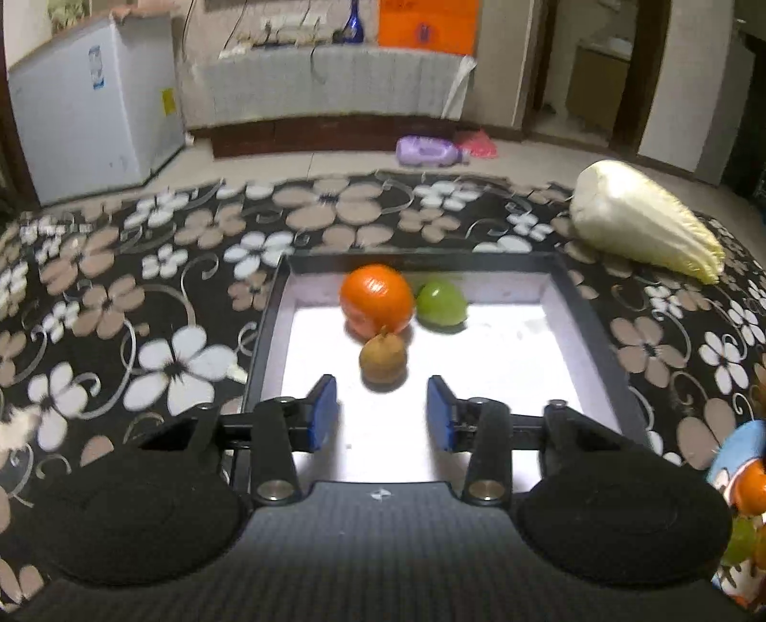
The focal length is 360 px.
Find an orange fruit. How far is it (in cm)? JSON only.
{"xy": [376, 296], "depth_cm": 18.6}
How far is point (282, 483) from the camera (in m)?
0.06
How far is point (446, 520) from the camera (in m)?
0.05
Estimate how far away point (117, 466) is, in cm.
5.6
